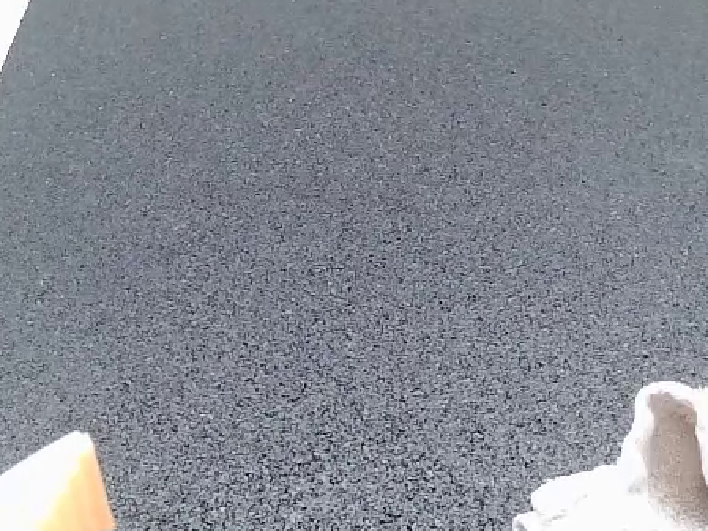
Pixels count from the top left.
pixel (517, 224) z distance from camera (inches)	15.8
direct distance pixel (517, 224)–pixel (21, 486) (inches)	12.7
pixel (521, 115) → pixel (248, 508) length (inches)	11.0
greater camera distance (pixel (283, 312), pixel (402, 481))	pixel (283, 312)
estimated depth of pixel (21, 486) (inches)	4.1
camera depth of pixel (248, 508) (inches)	11.4
